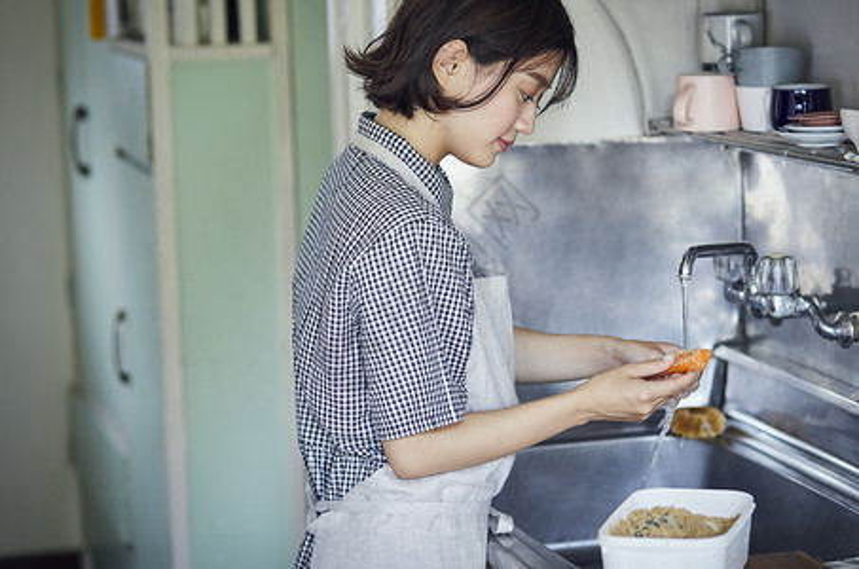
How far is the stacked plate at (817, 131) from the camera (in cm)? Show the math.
Endpoints: (777, 133), (845, 130)
Real size: about 9.9 cm
Apparent size = sqrt((845 - 777)^2 + (133 - 130)^2) = 68 px
Focal length: about 1980 px
Depth = focal length * real size / apparent size = 1980 * 9.9 / 68 = 288.3 cm
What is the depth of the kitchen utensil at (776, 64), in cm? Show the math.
Endpoints: (736, 66), (807, 66)
Real size: about 11.3 cm
Apparent size = 807 - 736 = 71 px
Depth = focal length * real size / apparent size = 1980 * 11.3 / 71 = 315.1 cm
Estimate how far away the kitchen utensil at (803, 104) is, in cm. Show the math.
Endpoints: (769, 107), (833, 107)
Real size: about 9.6 cm
Apparent size = 833 - 769 = 64 px
Depth = focal length * real size / apparent size = 1980 * 9.6 / 64 = 297.0 cm
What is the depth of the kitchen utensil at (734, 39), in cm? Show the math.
Endpoints: (732, 11), (732, 73)
Real size: about 10.0 cm
Apparent size = 73 - 11 = 62 px
Depth = focal length * real size / apparent size = 1980 * 10.0 / 62 = 319.4 cm
